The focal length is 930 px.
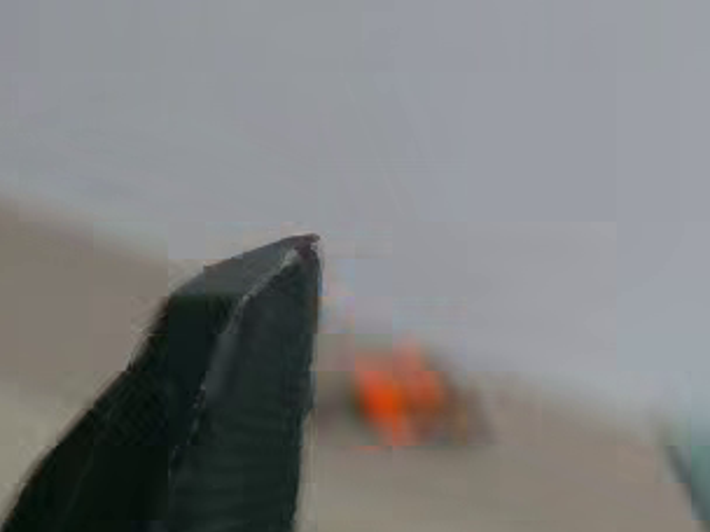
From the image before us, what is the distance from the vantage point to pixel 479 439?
56.6 cm

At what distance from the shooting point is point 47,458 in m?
0.070

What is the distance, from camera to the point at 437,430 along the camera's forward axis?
56.2cm

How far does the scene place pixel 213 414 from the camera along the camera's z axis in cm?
7.1

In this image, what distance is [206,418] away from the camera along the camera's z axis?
6.9 cm
